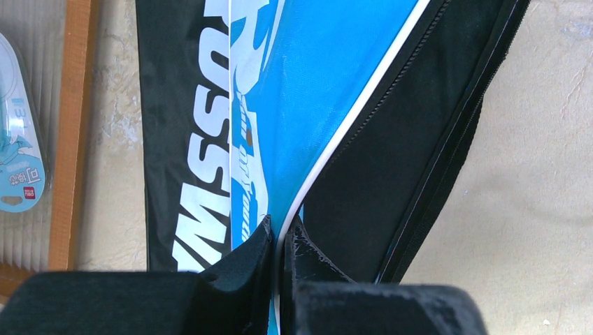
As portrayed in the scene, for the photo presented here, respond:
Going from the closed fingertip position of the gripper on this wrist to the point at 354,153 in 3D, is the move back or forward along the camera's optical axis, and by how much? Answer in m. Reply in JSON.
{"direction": "forward", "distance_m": 0.112}

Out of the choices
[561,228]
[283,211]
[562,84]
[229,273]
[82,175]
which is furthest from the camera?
[82,175]

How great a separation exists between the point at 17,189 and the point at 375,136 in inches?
13.20

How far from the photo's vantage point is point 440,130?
0.251 meters

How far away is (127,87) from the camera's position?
0.274 meters

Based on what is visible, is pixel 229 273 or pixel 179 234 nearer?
pixel 229 273

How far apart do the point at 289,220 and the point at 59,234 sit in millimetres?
293

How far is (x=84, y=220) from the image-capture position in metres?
0.307

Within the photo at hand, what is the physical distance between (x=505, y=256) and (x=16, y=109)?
461 millimetres

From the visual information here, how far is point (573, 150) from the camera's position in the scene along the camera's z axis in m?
0.249

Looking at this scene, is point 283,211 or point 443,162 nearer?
point 283,211

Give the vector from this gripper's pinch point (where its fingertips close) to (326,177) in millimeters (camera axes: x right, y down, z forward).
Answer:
(30, -19, 119)

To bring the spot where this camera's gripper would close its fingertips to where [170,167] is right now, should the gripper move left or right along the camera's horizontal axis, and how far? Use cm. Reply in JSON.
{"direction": "left", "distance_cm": 11.1}

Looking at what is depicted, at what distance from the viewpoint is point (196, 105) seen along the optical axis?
0.850ft

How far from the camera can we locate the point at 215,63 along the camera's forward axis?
0.247 m

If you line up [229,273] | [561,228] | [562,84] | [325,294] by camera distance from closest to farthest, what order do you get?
[325,294] < [229,273] < [562,84] < [561,228]

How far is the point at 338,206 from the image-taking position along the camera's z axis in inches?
10.68

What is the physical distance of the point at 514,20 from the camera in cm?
23.1

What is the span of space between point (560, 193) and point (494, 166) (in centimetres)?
6.2

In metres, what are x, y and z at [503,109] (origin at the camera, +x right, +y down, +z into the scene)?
(0.168, -0.050, 0.247)

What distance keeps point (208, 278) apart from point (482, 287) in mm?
298

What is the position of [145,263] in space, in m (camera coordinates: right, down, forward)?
(-0.162, 0.097, 0.311)

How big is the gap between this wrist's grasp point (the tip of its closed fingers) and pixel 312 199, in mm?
125

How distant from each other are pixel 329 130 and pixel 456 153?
0.655 ft

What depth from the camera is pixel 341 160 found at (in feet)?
0.862

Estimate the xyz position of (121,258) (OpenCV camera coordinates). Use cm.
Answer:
(-18.9, 9.3, 31.3)
